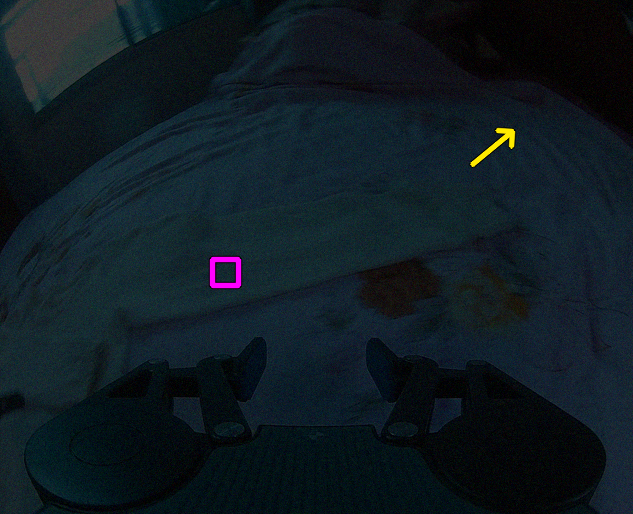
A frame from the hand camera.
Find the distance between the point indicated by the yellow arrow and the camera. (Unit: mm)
337
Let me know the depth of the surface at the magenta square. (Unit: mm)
260
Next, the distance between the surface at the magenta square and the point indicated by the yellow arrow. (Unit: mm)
444
